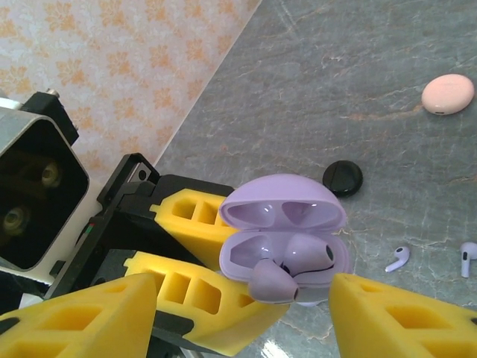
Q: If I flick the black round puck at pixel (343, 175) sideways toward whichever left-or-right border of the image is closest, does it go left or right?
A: right
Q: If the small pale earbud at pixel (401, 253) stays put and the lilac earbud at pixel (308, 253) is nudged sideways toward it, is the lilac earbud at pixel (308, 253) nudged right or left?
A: right
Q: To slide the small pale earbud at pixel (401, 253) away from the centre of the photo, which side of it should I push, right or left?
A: left
